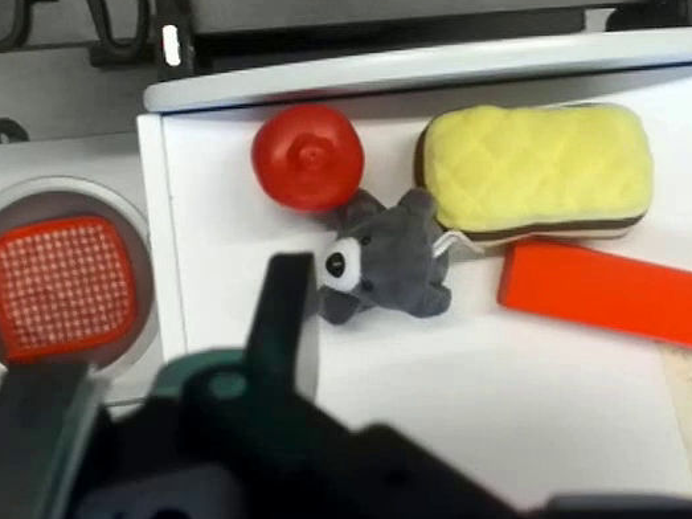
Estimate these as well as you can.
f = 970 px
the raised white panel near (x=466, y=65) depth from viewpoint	13.0 in
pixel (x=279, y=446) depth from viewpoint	4.0 in
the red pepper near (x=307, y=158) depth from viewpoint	13.1 in
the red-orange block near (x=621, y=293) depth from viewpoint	14.8 in
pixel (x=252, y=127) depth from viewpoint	14.9 in
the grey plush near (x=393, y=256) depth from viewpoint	13.2 in
